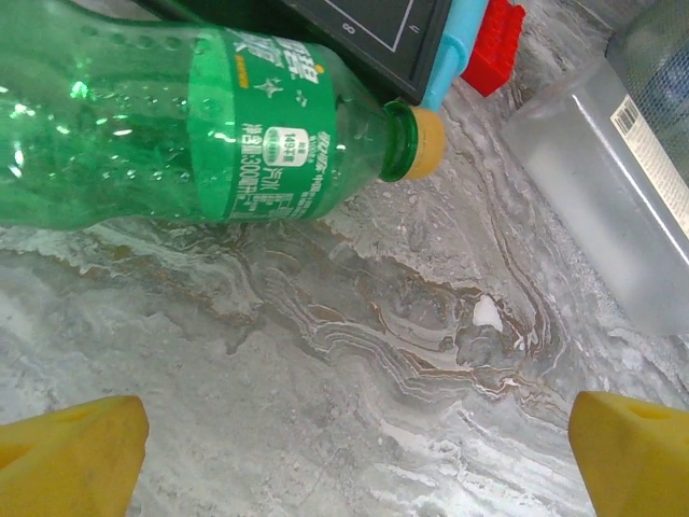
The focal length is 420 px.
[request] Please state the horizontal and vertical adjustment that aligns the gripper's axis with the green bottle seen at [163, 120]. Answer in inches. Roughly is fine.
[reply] Move the gripper 2 in to the left and 2 in up.
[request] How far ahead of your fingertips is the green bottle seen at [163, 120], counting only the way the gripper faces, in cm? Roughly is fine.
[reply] Looks like 4 cm.
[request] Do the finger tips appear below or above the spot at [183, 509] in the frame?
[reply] The finger tips appear above the spot at [183, 509] in the frame.
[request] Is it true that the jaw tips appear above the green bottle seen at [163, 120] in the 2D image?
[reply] No.
